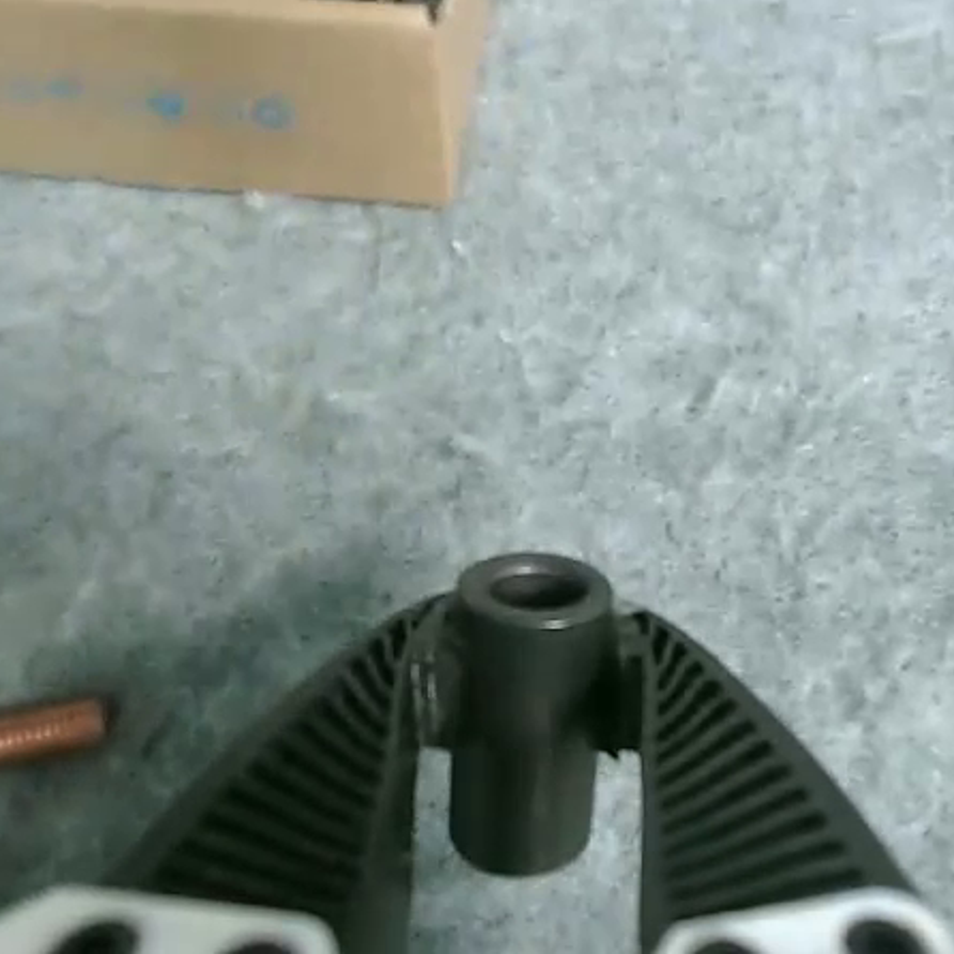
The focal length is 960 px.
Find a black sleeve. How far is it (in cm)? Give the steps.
Pixel: (525, 751)
Edges: (518, 555), (518, 875)
Apparent span = 875 − 555 = 320 px
Physical span ≈ 4.0 cm
Distance from the camera = focal length × physical span / apparent span = 960 × 4.0 / 320 = 12.0 cm
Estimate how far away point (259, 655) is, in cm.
17.5
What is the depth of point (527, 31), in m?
0.27
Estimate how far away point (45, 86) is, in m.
0.21
